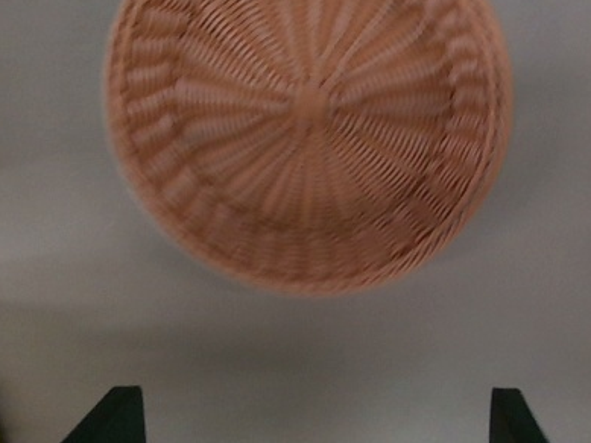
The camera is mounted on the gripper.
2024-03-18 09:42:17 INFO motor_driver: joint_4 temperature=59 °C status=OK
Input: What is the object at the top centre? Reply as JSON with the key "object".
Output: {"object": "basket"}
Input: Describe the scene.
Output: A round, orange-brown item with nothing in it sits on a plain grey surface, partly cut off by the edge of the photo. Two dark gripper tips show at the lower left and lower right. The lighting is dim and the image is a little blurry.
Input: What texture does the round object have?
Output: Woven, wicker-like
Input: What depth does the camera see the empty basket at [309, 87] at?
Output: ~46.0 centimeters.
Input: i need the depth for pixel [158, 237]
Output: ~53.5 centimeters.
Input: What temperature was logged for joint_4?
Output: The logged temperature for joint_4 was 59 °C.
